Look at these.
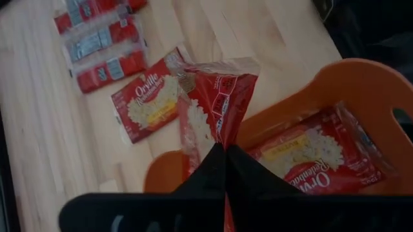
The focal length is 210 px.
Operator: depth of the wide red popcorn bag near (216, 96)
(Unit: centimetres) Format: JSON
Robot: {"answer_cm": 11}
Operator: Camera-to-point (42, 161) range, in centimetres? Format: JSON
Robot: {"answer_cm": 45}
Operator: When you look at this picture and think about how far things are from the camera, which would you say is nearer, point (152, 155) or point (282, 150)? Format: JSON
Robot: {"answer": "point (282, 150)"}
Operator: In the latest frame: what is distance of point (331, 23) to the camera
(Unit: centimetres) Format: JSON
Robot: {"answer_cm": 29}
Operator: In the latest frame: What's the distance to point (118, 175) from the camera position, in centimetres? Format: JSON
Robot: {"answer_cm": 38}
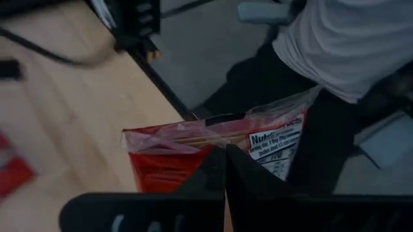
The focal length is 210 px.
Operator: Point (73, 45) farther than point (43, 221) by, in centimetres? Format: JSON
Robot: {"answer_cm": 15}
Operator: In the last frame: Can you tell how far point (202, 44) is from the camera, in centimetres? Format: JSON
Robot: {"answer_cm": 148}
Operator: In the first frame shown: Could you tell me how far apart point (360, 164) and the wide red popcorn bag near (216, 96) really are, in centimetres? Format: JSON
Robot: {"answer_cm": 23}
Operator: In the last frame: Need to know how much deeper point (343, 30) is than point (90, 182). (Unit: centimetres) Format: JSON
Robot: {"answer_cm": 24}
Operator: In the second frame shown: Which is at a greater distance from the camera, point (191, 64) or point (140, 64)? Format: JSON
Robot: {"answer": "point (191, 64)"}
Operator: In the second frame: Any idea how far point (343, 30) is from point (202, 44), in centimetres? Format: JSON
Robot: {"answer_cm": 104}
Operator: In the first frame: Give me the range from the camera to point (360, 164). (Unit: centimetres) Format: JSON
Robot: {"answer_cm": 24}
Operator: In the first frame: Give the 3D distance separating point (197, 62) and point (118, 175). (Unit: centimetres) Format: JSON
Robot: {"answer_cm": 25}
